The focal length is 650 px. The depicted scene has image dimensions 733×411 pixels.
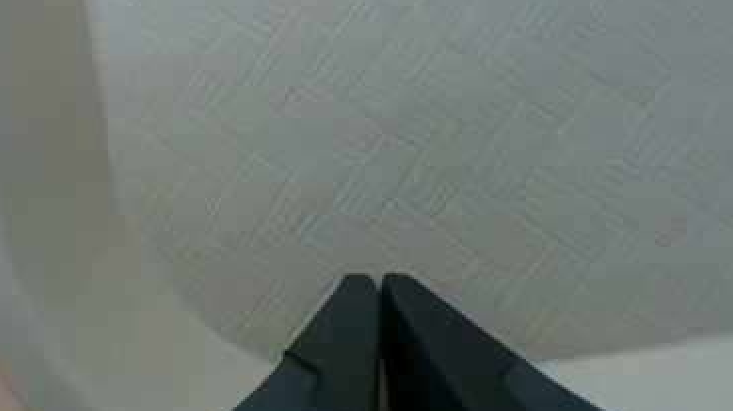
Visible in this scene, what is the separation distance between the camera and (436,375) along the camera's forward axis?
0.073 m

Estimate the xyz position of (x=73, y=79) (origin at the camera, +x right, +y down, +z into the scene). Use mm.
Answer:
(-52, -22, 112)

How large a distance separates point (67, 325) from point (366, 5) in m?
0.073

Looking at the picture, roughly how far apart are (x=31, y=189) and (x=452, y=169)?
0.233 feet

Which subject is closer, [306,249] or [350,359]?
[350,359]

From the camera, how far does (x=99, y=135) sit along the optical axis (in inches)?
4.42

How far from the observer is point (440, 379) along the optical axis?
72 mm

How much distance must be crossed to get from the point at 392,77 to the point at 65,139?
2.27 inches

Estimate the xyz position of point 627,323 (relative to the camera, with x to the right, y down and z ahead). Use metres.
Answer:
(0.040, 0.018, 0.101)

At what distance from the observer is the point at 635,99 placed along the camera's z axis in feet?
0.337

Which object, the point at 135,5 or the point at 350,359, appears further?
the point at 135,5

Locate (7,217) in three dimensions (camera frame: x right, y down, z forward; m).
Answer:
(-0.060, 0.002, 0.106)

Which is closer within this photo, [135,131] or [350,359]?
[350,359]

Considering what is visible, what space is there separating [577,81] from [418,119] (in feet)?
0.084

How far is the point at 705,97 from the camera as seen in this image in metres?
0.101

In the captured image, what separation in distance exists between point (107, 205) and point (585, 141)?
80 millimetres

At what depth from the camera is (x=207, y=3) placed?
0.359ft

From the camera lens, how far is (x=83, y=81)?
112 millimetres

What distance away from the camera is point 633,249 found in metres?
0.101

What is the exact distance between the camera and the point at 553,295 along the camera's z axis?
10.2 cm

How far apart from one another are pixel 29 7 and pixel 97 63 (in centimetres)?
1.5
